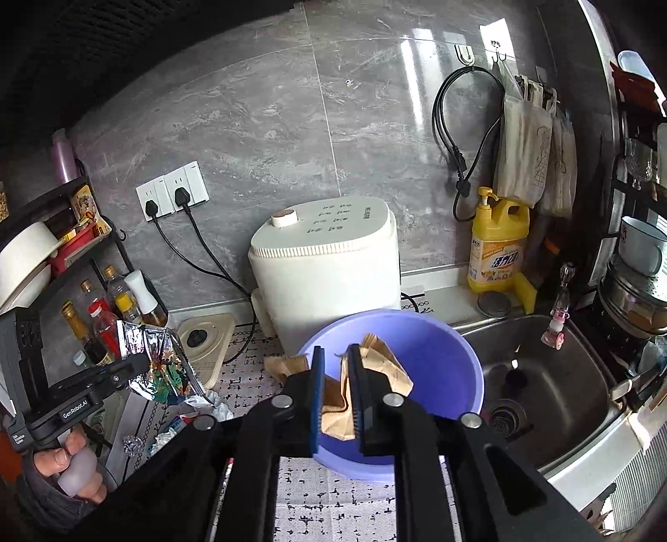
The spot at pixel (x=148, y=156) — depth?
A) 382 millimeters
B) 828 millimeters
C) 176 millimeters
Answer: A)
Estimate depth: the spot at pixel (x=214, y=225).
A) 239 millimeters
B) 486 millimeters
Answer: B)
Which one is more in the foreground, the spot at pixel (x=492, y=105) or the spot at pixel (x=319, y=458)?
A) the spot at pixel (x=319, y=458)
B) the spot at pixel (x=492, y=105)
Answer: A)
